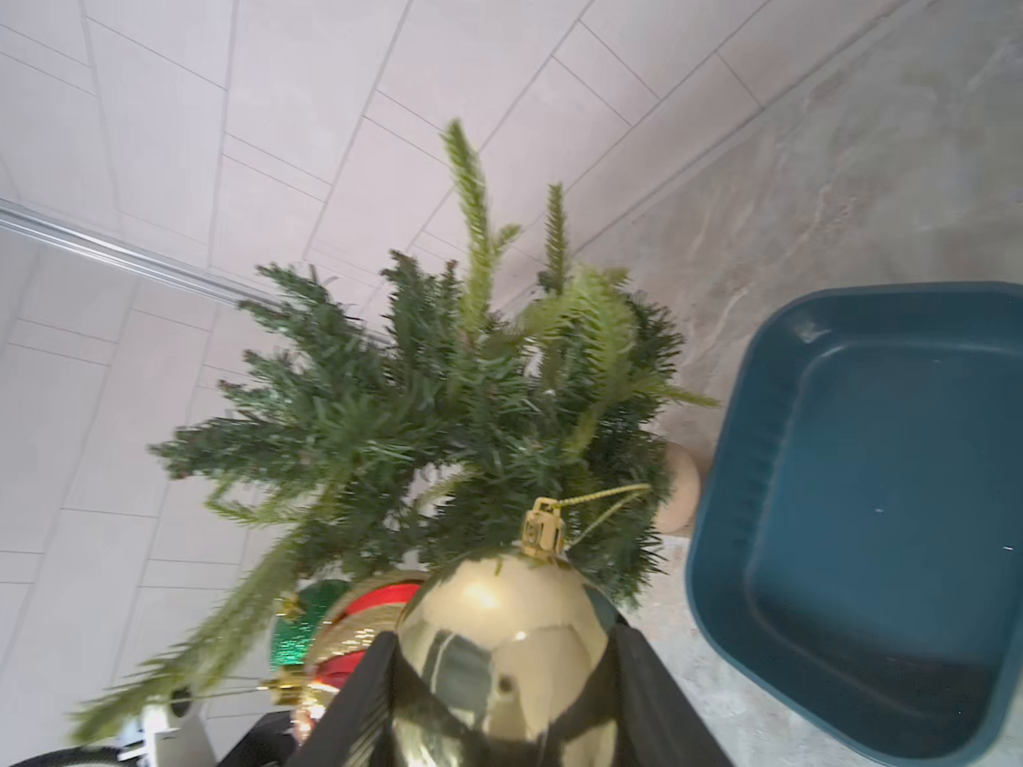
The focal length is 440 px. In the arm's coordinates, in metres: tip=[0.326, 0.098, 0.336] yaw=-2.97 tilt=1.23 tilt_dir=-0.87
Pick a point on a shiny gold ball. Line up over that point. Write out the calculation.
Shiny gold ball: at (502, 654)
Where the gripper would land: (962, 650)
Offset right in the image ≈ 0.018 m, ignoring height (the point only appears left of the landing spot because of the viewpoint)
Offset up in the image ≈ -0.002 m
Image right, in the arm's axes = (cos(yaw), sin(yaw)) = (cos(-2.97), sin(-2.97)) = (-0.985, -0.171)
Image up, in the arm's axes = (-sin(yaw), cos(yaw)) = (0.171, -0.985)
Move = offset right * image right + offset up * image up = 0.018 * (-0.985, -0.171) + (-0.002) * (0.171, -0.985) = (-0.018, -0.001) m
Target = tip + move = (0.326, 0.098) + (-0.018, -0.001) = (0.308, 0.097) m
Distance to move = sqrt((-0.018)^2 + (-0.001)^2) = 0.018 m
Lined up to begin with (within 0.02 m)? 0.018 < 0.02, so yes
